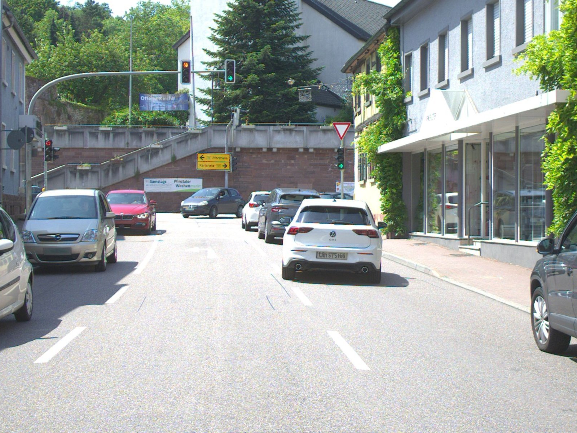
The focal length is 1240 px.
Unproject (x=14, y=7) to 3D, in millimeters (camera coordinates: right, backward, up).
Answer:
(-8335, -37600, 6311)

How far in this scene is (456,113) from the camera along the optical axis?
28.1m

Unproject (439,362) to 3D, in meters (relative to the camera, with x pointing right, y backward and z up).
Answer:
(1.44, -11.72, -1.37)

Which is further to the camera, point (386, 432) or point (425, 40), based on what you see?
point (425, 40)

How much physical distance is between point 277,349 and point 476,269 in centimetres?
1305

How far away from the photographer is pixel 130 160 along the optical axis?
243ft

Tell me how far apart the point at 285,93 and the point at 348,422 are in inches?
2828

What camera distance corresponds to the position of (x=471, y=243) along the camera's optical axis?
30.3 m

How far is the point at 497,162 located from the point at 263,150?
44882mm

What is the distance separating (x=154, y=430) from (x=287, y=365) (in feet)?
10.5

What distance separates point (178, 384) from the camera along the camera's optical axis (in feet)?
32.3

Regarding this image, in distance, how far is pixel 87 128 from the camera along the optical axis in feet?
251

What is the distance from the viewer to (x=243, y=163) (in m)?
73.5

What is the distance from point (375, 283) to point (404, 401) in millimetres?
11746

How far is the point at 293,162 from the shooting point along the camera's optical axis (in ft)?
246

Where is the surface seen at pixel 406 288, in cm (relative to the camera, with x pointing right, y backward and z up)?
(196, -2056, -118)

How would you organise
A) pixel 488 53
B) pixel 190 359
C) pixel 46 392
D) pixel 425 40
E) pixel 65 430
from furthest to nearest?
pixel 425 40, pixel 488 53, pixel 190 359, pixel 46 392, pixel 65 430

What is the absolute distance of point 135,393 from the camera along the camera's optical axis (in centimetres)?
946

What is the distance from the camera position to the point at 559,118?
77.4 feet

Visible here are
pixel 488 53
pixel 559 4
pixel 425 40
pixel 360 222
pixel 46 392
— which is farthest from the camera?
pixel 425 40

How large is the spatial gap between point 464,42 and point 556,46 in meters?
10.3

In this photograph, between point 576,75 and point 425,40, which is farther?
point 425,40

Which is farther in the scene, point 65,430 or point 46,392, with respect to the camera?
point 46,392
